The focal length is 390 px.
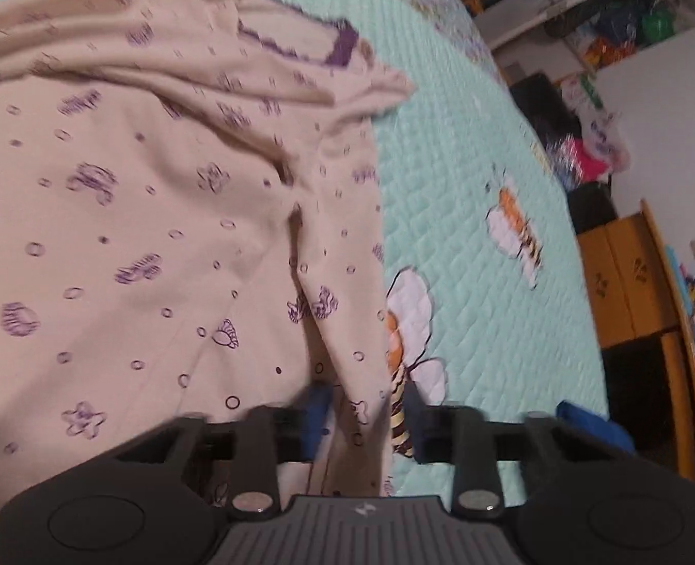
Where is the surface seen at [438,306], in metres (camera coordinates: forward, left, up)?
(0.243, -0.059, -0.015)

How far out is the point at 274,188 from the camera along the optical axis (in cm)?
16.5

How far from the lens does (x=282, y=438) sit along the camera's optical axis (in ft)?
0.328

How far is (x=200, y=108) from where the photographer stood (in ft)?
0.486

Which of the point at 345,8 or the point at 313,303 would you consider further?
the point at 345,8

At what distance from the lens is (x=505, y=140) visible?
539 millimetres

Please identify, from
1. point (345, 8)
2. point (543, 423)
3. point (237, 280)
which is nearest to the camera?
point (543, 423)

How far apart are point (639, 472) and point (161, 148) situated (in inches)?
7.06

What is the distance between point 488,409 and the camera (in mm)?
246

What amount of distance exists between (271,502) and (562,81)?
7.513ft

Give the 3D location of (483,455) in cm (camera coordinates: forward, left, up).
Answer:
(7.7, -3.1, -3.9)

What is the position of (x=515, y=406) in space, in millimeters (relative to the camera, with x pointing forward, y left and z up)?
(275, -134, -98)

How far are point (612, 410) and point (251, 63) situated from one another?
1387 millimetres

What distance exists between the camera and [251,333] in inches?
5.41

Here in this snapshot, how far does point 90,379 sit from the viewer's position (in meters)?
0.092

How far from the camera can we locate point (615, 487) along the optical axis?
4.8 centimetres

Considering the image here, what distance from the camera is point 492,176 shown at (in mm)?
423

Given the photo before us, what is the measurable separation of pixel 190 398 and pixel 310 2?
0.348m

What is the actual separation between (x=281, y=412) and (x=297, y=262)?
73 mm

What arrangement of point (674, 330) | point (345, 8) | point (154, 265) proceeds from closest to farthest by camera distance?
1. point (154, 265)
2. point (345, 8)
3. point (674, 330)

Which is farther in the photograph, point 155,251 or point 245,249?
point 245,249

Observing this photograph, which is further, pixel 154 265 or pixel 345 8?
pixel 345 8

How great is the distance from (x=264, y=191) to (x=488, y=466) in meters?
0.136
